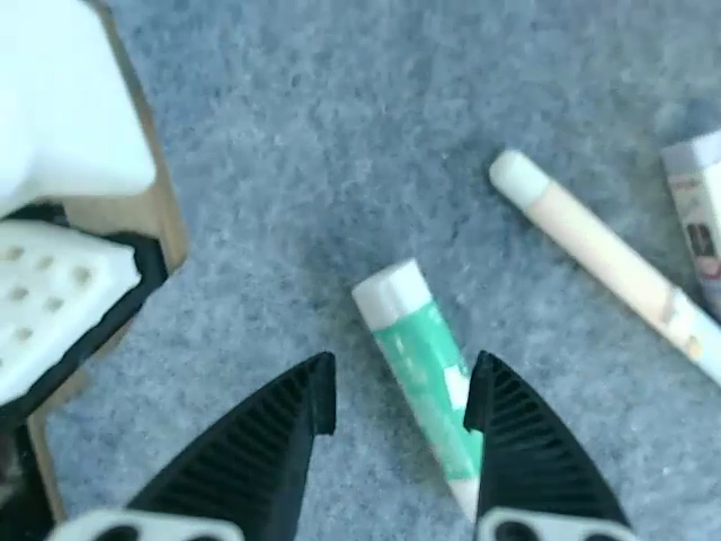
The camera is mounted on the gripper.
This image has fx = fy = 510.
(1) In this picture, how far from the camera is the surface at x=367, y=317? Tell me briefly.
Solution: Roughly 14.4 cm.
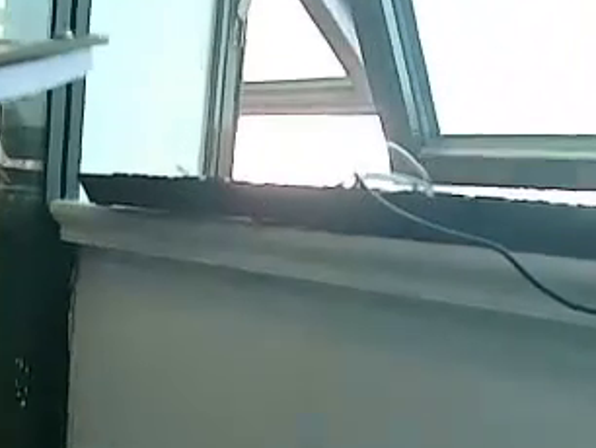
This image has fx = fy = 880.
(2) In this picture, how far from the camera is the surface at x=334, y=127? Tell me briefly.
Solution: Roughly 123.8 cm.
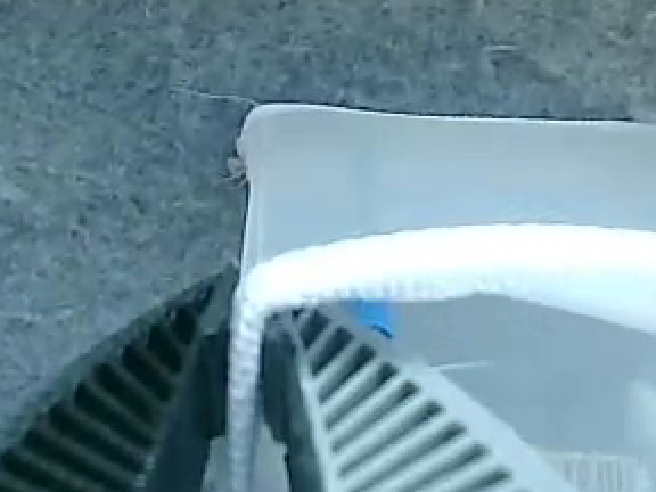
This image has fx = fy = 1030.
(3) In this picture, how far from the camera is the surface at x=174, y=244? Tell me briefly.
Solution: Roughly 26.9 cm.
